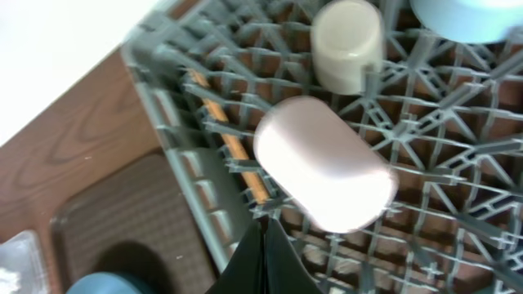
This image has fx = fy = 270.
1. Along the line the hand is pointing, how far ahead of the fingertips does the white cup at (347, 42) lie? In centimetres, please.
17.0 cm
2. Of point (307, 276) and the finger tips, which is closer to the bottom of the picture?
point (307, 276)
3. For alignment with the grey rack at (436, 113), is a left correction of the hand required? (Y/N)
N
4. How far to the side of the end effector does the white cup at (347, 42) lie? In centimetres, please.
right 7.4 cm
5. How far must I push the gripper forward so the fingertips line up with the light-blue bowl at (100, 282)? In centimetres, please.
19.4 cm
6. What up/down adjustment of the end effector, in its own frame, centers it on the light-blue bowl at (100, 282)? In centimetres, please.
down 27.4 cm
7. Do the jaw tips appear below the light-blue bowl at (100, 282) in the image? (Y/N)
N
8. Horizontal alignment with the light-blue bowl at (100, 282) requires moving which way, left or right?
left
